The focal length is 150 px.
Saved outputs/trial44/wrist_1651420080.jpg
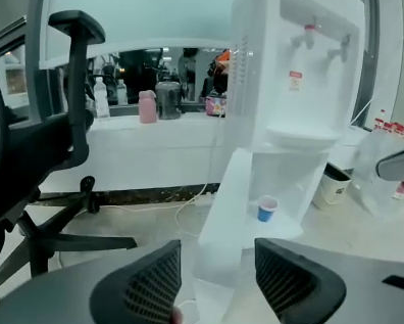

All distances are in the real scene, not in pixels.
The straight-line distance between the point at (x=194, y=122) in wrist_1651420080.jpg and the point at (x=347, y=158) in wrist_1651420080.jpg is 41.9 in.
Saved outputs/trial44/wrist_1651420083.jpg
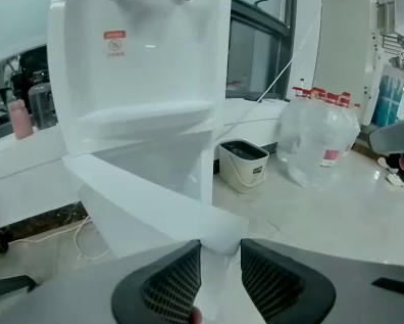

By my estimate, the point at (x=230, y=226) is 4.8 in from the camera.
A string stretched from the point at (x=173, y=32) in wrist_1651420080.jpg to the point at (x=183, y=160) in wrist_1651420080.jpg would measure 27.6 in.
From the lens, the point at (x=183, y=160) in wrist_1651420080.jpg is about 25.7 in away.
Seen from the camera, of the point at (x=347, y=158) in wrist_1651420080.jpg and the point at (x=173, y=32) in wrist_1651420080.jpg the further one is the point at (x=347, y=158) in wrist_1651420080.jpg.
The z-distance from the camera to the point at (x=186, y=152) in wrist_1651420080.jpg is 25.2 in.
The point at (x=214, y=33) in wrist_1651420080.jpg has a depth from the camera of 28.4 in.
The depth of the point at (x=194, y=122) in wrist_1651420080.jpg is 23.7 in.
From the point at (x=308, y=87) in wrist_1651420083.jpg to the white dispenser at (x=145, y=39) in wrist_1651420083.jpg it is 53.3 in.
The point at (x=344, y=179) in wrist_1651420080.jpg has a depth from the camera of 24.4 in.
